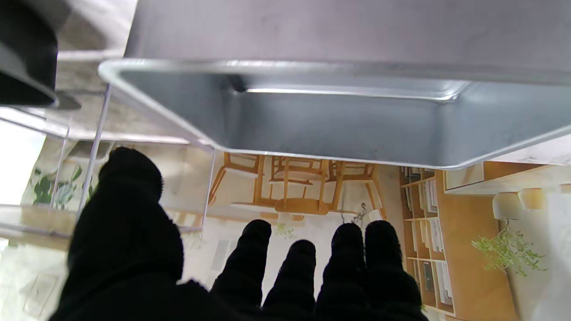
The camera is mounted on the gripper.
far object point 537,296 vs point 207,126: Point 537,296.
point 207,126 to point 368,147 dist: 150 mm.
more remote of point 412,50 and point 200,271: Point 200,271.
farther one between point 368,147 and point 338,50: Point 368,147.
viewer distance to point 225,100: 243 mm.
